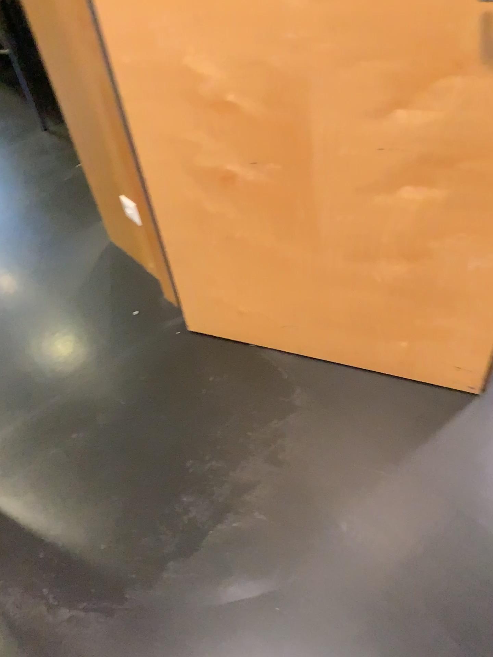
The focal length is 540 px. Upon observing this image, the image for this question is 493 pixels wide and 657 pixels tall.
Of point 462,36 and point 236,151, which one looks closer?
point 462,36

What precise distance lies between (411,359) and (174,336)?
0.78 meters

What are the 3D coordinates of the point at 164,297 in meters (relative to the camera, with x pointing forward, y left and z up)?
(1.97, 0.29, 0.09)

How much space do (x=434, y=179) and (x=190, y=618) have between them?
1.10 m

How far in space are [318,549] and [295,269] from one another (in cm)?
71

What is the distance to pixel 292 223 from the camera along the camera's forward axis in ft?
4.50

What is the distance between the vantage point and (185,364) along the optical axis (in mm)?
1768

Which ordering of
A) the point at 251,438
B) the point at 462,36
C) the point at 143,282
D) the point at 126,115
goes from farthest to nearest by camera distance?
the point at 143,282 → the point at 251,438 → the point at 126,115 → the point at 462,36

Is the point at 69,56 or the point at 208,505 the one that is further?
the point at 69,56

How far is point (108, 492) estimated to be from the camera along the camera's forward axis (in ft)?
4.84

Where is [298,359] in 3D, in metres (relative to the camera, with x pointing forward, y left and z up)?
(1.73, -0.17, -0.12)

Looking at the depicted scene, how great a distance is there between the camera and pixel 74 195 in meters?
2.61

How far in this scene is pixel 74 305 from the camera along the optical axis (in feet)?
6.70

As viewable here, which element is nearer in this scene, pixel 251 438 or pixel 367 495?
pixel 367 495

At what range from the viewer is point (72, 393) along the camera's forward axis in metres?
1.75

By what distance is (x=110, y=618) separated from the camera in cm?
125

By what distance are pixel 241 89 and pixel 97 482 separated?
1.08 m

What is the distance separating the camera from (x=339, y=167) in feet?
3.96

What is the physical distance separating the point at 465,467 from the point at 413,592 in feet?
1.16

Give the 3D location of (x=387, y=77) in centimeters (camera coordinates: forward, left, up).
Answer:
(103, -27, 46)

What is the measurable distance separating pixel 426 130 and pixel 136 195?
3.17 feet

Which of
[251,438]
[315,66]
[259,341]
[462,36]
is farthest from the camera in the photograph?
[259,341]

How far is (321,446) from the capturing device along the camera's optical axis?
1501 mm
